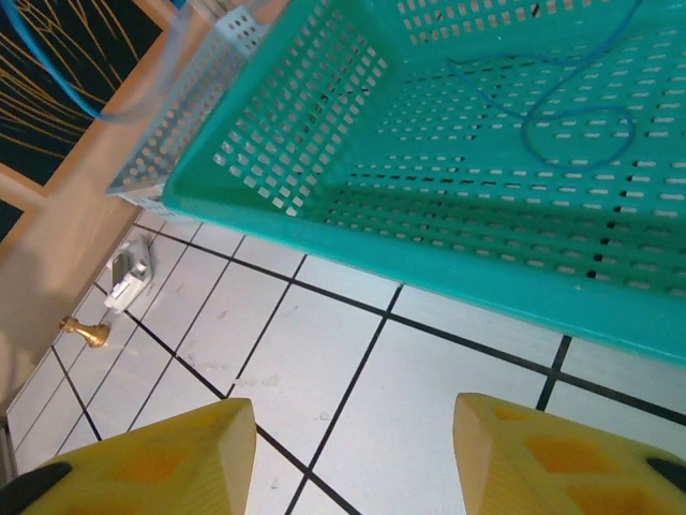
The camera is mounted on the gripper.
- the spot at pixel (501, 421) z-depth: 7.5 centimeters
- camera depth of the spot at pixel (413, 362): 23.1 centimeters
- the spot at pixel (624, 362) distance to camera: 17.2 centimeters
